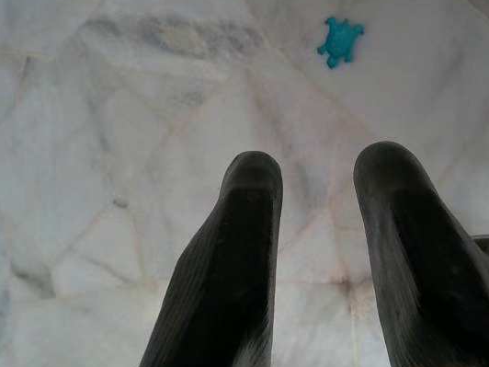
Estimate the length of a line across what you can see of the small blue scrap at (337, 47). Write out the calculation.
Physical size ≈ 9.3 cm
Opposite edges: (330, 68), (347, 19)
Size in the image = √((347 - 330)² + (68 - 19)²) = 52 px
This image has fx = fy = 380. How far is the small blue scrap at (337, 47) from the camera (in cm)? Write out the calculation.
Depth = focal length × physical size / size in the image = 380 × 9.3 / 52 = 68.0 cm
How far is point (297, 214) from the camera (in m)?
0.680
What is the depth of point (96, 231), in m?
0.761
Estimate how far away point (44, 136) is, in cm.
79.7
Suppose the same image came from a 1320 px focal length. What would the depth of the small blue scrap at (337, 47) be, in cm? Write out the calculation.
Depth = focal length × physical size / size in the image = 1320 × 9.3 / 52 = 236.1 cm
